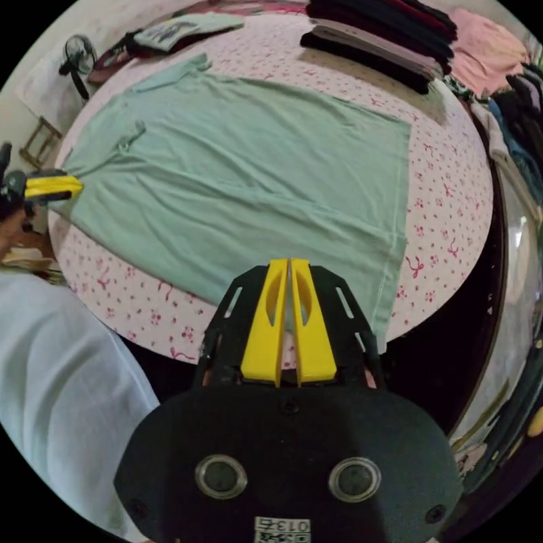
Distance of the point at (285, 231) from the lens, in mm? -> approx. 225 millimetres
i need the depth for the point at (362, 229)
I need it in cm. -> approx. 22.3 centimetres
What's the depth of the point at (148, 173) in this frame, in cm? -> approx. 24.1 centimetres
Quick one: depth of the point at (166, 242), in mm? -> approx. 229 millimetres
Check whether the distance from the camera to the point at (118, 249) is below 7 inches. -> no
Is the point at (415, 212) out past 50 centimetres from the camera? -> no
